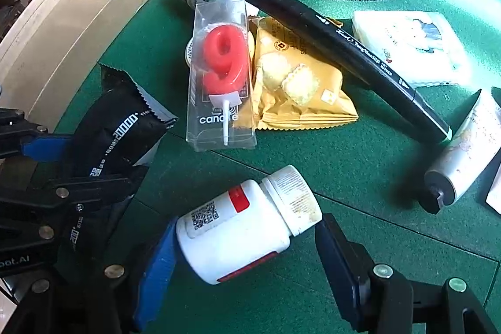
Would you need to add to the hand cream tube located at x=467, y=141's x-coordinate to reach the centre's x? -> no
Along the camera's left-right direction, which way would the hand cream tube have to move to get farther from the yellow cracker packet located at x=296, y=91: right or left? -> right
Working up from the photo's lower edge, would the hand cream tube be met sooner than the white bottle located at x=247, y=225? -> no
